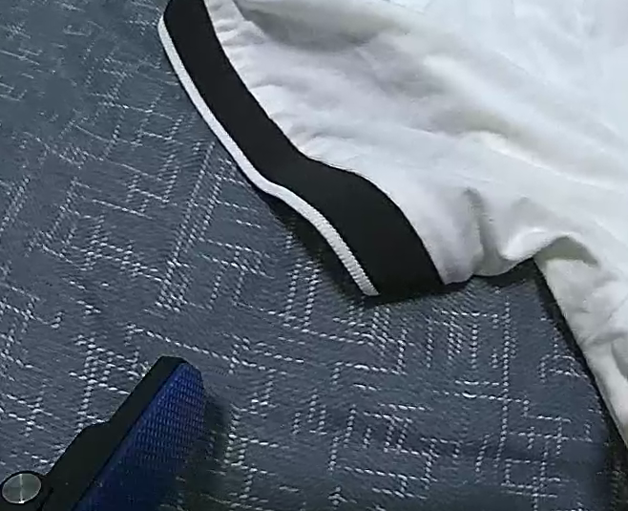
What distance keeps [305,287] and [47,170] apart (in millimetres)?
83

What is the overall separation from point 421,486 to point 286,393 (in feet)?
0.129

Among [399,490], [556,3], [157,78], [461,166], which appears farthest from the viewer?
[556,3]

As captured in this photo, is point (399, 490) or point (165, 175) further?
point (165, 175)

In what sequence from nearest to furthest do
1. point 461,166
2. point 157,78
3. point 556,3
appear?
point 461,166 → point 157,78 → point 556,3

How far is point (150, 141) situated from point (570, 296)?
0.126 m

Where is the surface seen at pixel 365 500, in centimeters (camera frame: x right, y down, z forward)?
(1.0, 5.8, 13.0)

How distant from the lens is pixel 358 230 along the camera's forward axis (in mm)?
140

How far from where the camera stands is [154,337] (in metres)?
0.142

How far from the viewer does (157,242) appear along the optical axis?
153 mm

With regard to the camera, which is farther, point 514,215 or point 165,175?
point 165,175

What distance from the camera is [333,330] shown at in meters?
0.148

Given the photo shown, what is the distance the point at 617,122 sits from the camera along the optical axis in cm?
18.1

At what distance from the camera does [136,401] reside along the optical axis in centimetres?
10.4

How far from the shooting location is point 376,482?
13.3cm

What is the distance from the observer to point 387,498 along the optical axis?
0.430 ft

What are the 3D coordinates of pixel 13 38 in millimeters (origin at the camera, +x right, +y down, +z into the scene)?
(-111, -72, 181)

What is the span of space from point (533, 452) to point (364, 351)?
0.051 m

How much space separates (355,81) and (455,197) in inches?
2.22

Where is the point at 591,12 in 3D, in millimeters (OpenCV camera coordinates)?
(113, -100, 210)

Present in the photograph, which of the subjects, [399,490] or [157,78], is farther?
[157,78]

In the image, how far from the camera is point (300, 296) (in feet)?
0.497

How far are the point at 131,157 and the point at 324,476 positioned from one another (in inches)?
3.97
